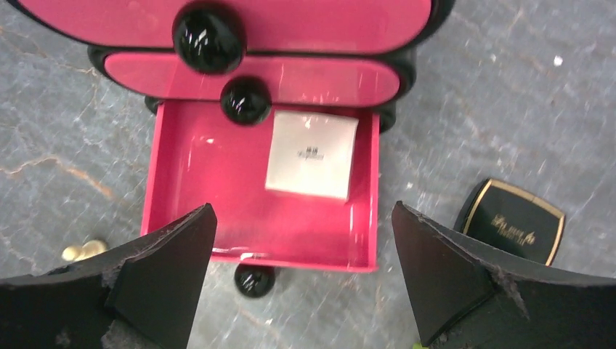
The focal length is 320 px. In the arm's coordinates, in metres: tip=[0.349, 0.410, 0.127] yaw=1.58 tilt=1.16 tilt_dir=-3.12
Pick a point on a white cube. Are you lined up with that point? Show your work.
White cube: at (311, 154)
Going straight down, the gripper lands at: (309, 232)
Gap right in the image ≈ 0.003 m
Gap up in the image ≈ 0.047 m
Image right, in the arm's axes = (cos(yaw), sin(yaw)) = (cos(1.58), sin(1.58)) = (-0.009, 1.000)
Image up, in the arm's axes = (-sin(yaw), cos(yaw)) = (-1.000, -0.009)
Move = gap right × image right + gap up × image up = 0.003 × (-0.009, 1.000) + 0.047 × (-1.000, -0.009) = (-0.047, 0.003) m
New position = tip + move = (0.349, 0.410) + (-0.047, 0.003) = (0.302, 0.413) m
Distance to move = √((-0.047)² + 0.003²) = 0.047 m
Lined up (within 0.02 m)? 0.047 ≥ 0.02, so no
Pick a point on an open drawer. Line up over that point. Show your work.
Open drawer: at (181, 182)
Going straight down, the gripper lands at: (309, 232)
Gap right in the image ≈ -0.108 m
Gap up in the image ≈ 0.041 m
Image right, in the arm's axes = (cos(yaw), sin(yaw)) = (cos(1.58), sin(1.58)) = (-0.009, 1.000)
Image up, in the arm's axes = (-sin(yaw), cos(yaw)) = (-1.000, -0.009)
Move = gap right × image right + gap up × image up = -0.108 × (-0.009, 1.000) + 0.041 × (-1.000, -0.009) = (-0.040, -0.108) m
New position = tip + move = (0.349, 0.410) + (-0.040, -0.108) = (0.309, 0.302) m
Distance to move = √((-0.040)² + (-0.108)²) = 0.115 m
Lined up before moving (within 0.02 m)? 0.115 ≥ 0.02, so no
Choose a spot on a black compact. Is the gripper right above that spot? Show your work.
Black compact: at (511, 220)
Going straight down, the gripper lands at: (309, 232)
Gap right in the image ≈ 0.152 m
Gap up in the image ≈ 0.006 m
Image right, in the arm's axes = (cos(yaw), sin(yaw)) = (cos(1.58), sin(1.58)) = (-0.009, 1.000)
Image up, in the arm's axes = (-sin(yaw), cos(yaw)) = (-1.000, -0.009)
Move = gap right × image right + gap up × image up = 0.152 × (-0.009, 1.000) + 0.006 × (-1.000, -0.009) = (-0.007, 0.152) m
New position = tip + move = (0.349, 0.410) + (-0.007, 0.152) = (0.342, 0.562) m
Distance to move = √((-0.007)² + 0.152²) = 0.152 m
Lined up (within 0.02 m)? 0.152 ≥ 0.02, so no
